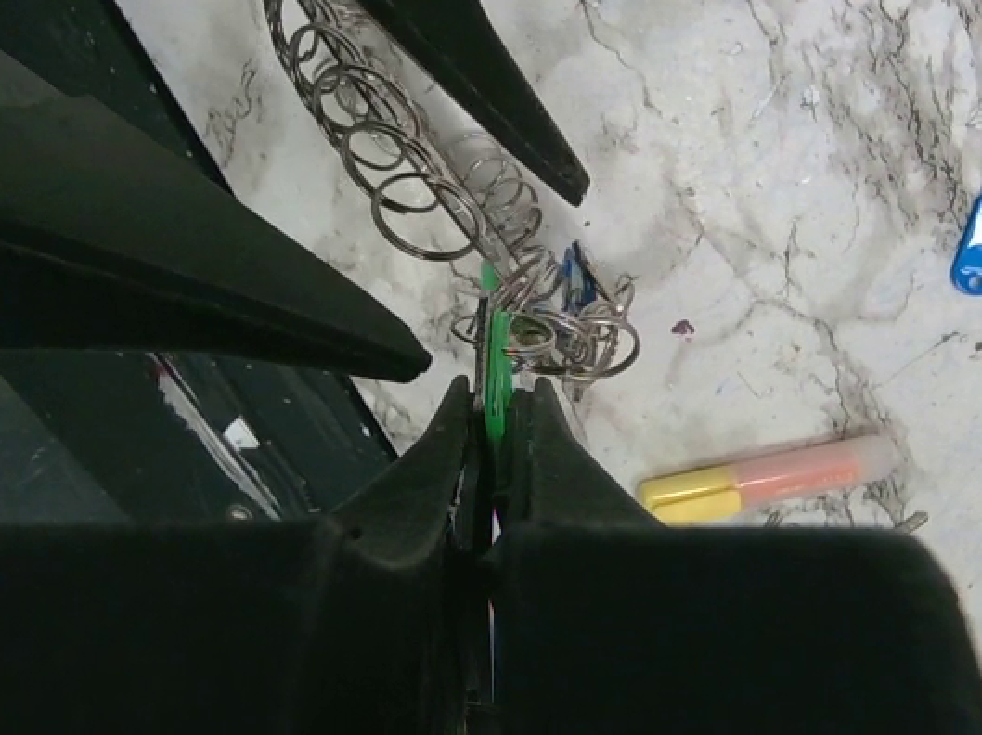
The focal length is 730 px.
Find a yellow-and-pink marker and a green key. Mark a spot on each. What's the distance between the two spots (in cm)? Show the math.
Yellow-and-pink marker: pixel (771, 481), depth ≈ 33.4 cm
Green key: pixel (496, 331), depth ≈ 11.9 cm
Offset across the image ≈ 13.8 cm
Depth offset = 33.4 − 11.9 = 21.5 cm
Straight-line distance = √(offset across the image² + depth offset²) = √(13.8² + 21.5²) = 25.5 cm
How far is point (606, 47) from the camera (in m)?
0.260
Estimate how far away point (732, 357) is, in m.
0.319
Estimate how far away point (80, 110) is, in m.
0.097
